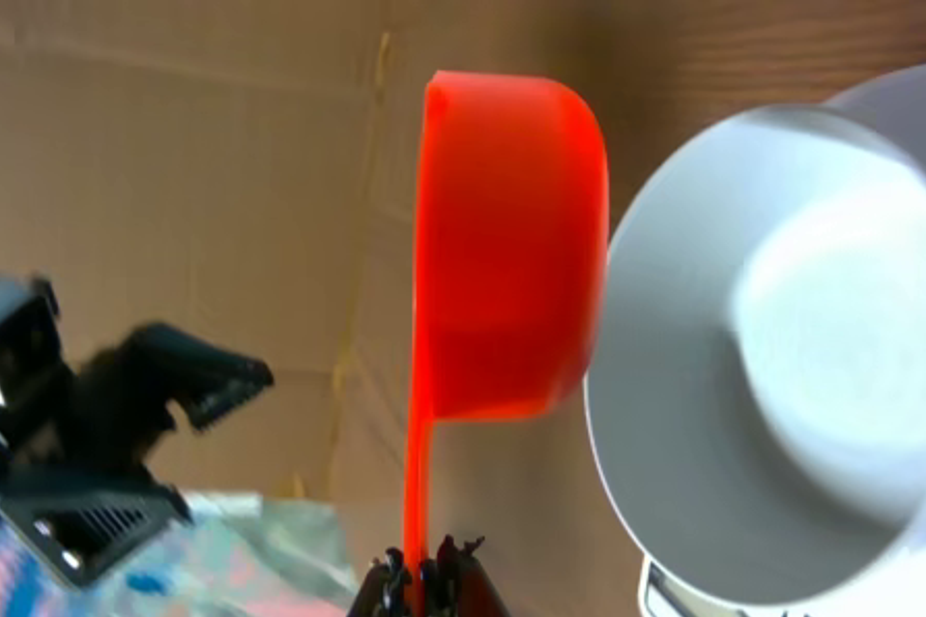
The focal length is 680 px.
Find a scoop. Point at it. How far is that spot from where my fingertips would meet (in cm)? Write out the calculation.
Where the fingertips would meet: at (404, 616), depth ~ 9.5 cm
Scoop: at (510, 193), depth ~ 9.8 cm
Ahead = object depth - fingertip depth = 9.8 - 9.5 = 0.3 cm
Right of the fingertips ~ 1.5 cm
Down from the fingertips ~ -6.0 cm
Distance = sqrt(ahead**2 + right**2 + down**2) = sqrt(0.3**2 + 1.5**2 + (-6.0)**2) = 6.2 cm
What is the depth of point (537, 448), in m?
0.428
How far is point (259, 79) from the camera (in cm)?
84.8
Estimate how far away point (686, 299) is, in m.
0.215
